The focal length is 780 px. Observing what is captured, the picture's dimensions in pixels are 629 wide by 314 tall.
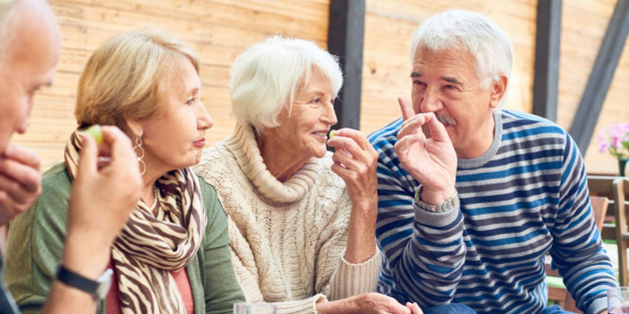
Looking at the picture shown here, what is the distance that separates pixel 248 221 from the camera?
6.84 ft

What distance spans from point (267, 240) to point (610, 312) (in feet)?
3.00

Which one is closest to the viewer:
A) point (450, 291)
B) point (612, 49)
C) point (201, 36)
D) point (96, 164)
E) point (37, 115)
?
point (96, 164)

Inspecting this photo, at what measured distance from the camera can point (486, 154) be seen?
2129mm

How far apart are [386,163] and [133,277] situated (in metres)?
0.79

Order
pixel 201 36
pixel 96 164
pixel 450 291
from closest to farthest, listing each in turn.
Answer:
pixel 96 164, pixel 450 291, pixel 201 36

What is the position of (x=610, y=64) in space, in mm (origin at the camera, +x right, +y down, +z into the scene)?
(2741, -859, 7199)

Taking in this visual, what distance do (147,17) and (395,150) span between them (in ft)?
6.49

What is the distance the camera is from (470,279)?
7.00 feet

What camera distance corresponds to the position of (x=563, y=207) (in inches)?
84.9

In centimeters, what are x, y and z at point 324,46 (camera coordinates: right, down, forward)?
(6, -62, 434)

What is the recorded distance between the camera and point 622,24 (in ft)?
24.1

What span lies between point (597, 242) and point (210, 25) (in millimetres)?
2291

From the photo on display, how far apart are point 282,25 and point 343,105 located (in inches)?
21.8

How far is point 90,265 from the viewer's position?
102 cm

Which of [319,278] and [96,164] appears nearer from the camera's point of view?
[96,164]

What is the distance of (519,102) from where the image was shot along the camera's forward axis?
246 inches

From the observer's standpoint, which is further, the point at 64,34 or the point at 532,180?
the point at 64,34

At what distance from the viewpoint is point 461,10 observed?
7.18 feet

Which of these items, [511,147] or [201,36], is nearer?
[511,147]

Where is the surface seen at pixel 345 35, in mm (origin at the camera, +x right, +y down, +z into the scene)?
(171, -671, 4277)

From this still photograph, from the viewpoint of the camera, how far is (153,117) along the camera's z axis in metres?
1.72

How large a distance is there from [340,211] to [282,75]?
1.37ft
